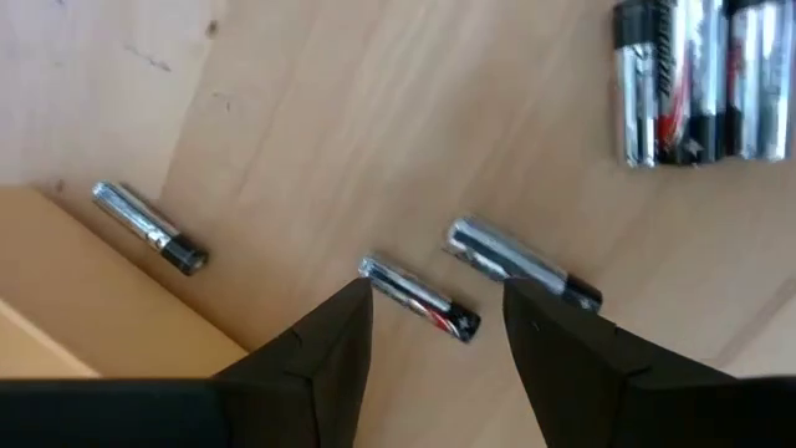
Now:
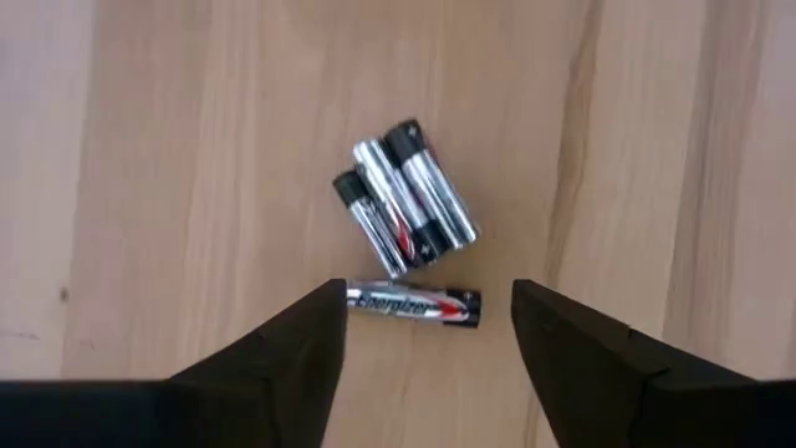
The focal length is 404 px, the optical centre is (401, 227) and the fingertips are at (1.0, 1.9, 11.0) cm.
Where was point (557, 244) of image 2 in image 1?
out of view
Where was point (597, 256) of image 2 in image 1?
out of view
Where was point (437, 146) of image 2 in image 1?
out of view
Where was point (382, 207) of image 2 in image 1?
[668, 66]
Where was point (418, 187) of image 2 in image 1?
[742, 55]
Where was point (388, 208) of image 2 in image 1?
[676, 71]
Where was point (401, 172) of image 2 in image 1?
[728, 22]
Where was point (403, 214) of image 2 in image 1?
[690, 86]
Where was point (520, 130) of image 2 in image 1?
out of view
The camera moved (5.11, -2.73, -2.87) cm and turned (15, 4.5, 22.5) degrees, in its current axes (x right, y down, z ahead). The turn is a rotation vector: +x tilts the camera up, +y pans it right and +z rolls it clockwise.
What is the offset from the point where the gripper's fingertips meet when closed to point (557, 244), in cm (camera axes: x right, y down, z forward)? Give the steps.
In image 1: out of view, so can't triangulate
Estimated depth: about 15.3 cm
Right of the camera = (x - centre x) * depth / focal length = (557 - 401) * 15.3 / 404 = 5.9 cm
Down from the camera = (y - centre y) * depth / focal length = (244 - 227) * 15.3 / 404 = 0.6 cm
Offset = (right, down, depth) - fingertips = (5.9, 0.6, 15.3) - (1.0, 1.9, 11.0) = (4.9, -1.3, 4.3) cm
Between the fingers? no
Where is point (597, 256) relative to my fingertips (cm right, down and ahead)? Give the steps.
In image 1: out of view, so can't triangulate
Estimated depth: about 15.3 cm
Right of the camera = (x - centre x) * depth / focal length = (597 - 401) * 15.3 / 404 = 7.4 cm
Down from the camera = (y - centre y) * depth / focal length = (256 - 227) * 15.3 / 404 = 1.1 cm
Offset = (right, down, depth) - fingertips = (7.4, 1.1, 15.3) - (1.0, 1.9, 11.0) = (6.4, -0.8, 4.3) cm
Between the fingers? no
